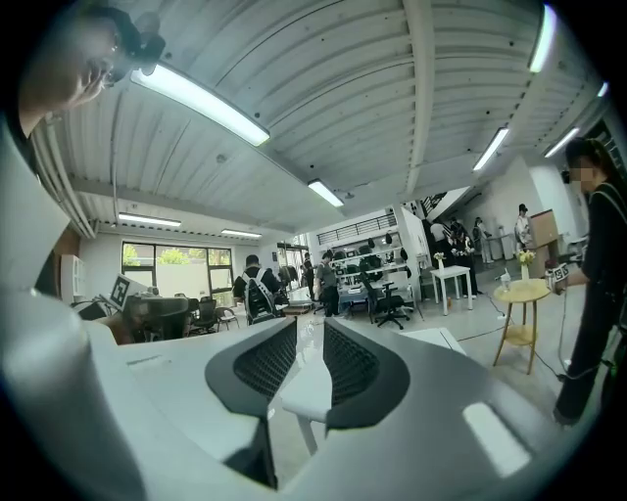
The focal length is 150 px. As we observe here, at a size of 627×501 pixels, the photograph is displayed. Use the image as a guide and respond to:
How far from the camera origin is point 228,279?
17.018 feet

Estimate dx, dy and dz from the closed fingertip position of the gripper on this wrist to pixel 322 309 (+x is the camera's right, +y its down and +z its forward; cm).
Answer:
(43.1, 191.1, 427.9)

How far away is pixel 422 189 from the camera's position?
3.234 m

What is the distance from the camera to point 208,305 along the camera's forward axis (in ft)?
11.282

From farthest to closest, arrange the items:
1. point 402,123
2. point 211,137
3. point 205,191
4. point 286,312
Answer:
point 286,312 → point 205,191 → point 402,123 → point 211,137

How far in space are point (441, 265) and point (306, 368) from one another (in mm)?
3220

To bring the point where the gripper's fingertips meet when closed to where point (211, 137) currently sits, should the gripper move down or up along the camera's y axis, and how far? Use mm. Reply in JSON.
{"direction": "up", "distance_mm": 1283}

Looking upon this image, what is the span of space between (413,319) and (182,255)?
20.758ft

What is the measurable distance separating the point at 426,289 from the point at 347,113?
4.038 m

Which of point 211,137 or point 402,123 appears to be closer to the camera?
point 211,137

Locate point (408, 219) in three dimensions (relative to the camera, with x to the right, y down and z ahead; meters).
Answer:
(4.176, -1.129, 5.565)

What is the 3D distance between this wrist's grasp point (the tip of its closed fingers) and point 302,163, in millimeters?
2415

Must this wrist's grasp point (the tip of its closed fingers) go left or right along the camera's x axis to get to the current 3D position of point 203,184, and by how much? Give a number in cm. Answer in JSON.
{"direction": "left", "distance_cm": 170.4}

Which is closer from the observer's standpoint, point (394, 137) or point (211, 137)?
point (211, 137)

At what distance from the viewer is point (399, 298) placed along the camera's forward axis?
7.843ft

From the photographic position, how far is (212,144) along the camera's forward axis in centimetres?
136.9

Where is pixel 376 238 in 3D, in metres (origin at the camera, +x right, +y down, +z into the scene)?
(1.753, -0.211, 3.660)

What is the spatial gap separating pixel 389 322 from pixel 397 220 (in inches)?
99.55

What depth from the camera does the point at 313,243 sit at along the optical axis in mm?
5521

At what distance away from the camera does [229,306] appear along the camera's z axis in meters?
4.942

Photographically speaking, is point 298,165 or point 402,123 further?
point 298,165

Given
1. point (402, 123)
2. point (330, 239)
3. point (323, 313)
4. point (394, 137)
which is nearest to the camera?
point (402, 123)

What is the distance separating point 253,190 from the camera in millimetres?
2548

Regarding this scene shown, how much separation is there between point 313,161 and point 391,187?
2.239 metres

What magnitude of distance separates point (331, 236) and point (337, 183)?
2.784m

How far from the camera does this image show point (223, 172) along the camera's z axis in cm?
190.8

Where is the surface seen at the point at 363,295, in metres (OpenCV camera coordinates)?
(1.087, 0.967, 2.774)
